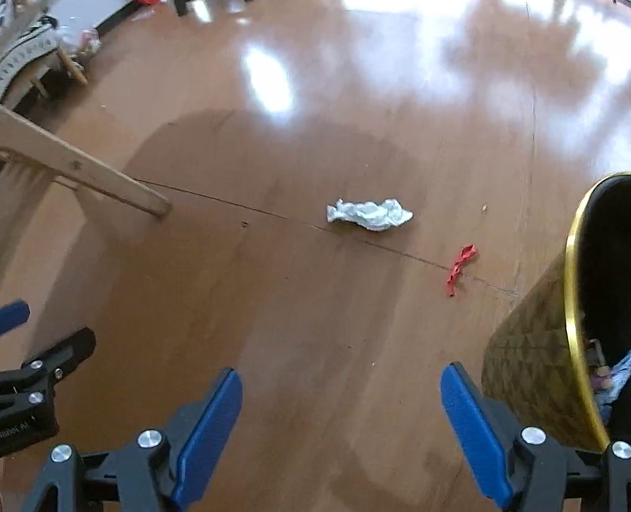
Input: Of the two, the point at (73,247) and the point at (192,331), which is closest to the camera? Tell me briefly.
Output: The point at (192,331) is closest.
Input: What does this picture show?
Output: It shows a gripper's view of a glossy brown floor with a couple of scraps of litter near a bin.
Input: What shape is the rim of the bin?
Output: The rim of the bin is round.
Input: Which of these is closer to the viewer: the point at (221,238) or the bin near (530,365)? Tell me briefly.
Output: Should be the bin near (530,365).
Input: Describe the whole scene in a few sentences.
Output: A shiny brown floor has a crumpled silvery wrapper and a small twisted red wrapper lying on it. A gold-patterned bin with a dark inside stands at the right, and part of a wooden piece of furniture shows at the upper left. Black gripper parts with blue pads reach in from the bottom and the left.
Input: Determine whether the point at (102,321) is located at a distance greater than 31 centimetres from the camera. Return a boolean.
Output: true
